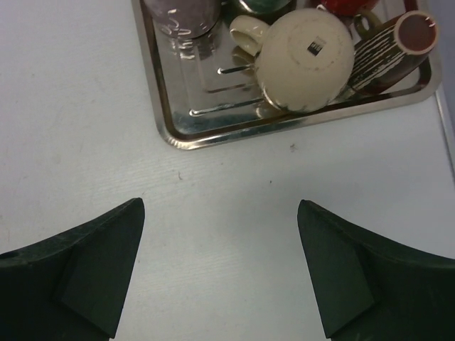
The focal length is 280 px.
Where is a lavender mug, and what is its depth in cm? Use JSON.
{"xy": [183, 19], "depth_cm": 30.6}
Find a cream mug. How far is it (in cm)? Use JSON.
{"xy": [303, 52], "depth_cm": 25.4}
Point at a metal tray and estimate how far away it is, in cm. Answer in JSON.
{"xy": [207, 101], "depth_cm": 34.6}
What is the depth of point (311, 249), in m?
0.126
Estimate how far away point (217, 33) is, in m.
0.347
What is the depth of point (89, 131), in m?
0.350
